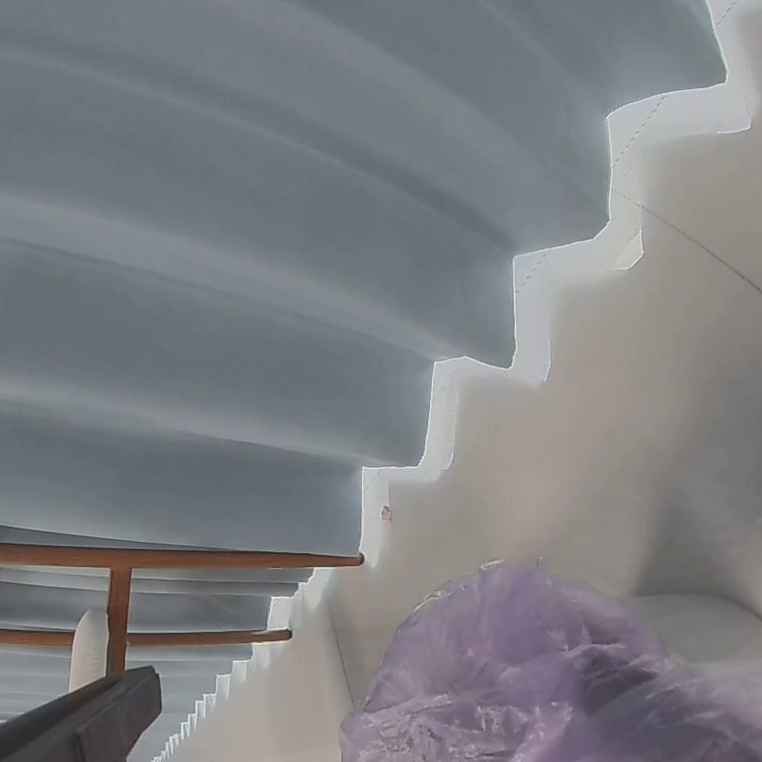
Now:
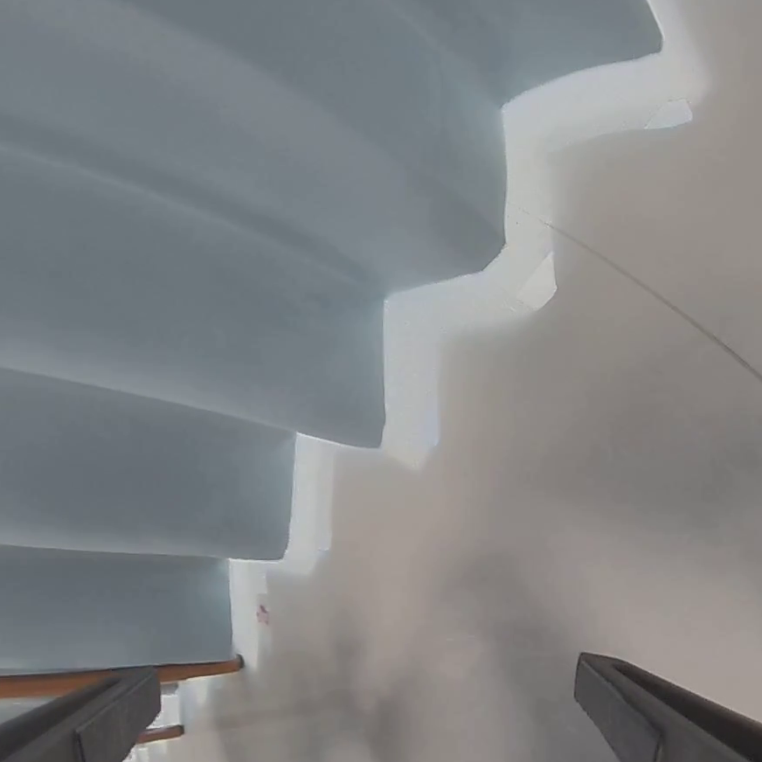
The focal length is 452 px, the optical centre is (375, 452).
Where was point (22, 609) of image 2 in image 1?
[194, 494]
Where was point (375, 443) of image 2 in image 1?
[506, 364]
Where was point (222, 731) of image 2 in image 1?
[333, 630]
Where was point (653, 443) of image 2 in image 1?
[708, 356]
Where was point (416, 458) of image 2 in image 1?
[534, 377]
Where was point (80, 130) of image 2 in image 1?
[328, 122]
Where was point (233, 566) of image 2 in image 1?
[366, 476]
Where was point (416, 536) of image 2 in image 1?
[532, 435]
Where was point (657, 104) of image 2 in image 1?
[719, 119]
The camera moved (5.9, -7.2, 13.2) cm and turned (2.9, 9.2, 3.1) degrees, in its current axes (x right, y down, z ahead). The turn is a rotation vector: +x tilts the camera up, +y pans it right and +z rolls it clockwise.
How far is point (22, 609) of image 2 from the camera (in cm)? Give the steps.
Match in image 1: (194, 494)
Lens distortion: too large to triangulate
Estimated depth ≈ 40.7 cm
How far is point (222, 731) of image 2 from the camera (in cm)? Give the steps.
Match in image 1: (333, 630)
Lens distortion: too large to triangulate
Estimated depth ≈ 62.2 cm
